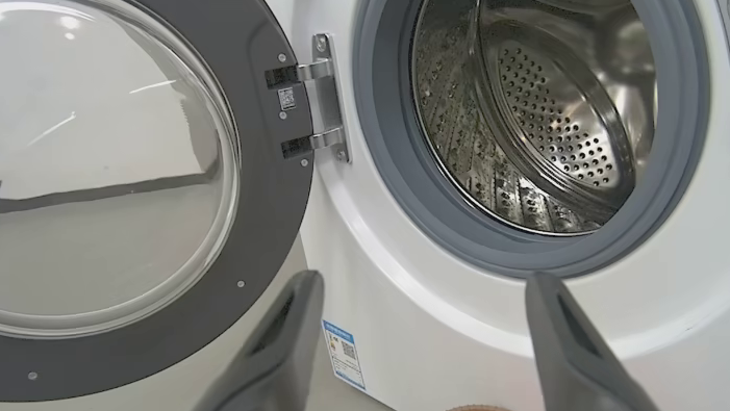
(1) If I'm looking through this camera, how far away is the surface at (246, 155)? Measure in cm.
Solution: about 55.5 centimeters
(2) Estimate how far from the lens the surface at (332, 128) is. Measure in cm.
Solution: about 61.3 centimeters
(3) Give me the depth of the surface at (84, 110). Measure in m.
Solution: about 0.470 meters
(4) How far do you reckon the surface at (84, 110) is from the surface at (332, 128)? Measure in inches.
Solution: about 9.9 inches
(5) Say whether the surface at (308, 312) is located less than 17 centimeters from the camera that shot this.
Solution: yes
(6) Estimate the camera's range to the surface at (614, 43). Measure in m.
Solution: about 0.718 meters
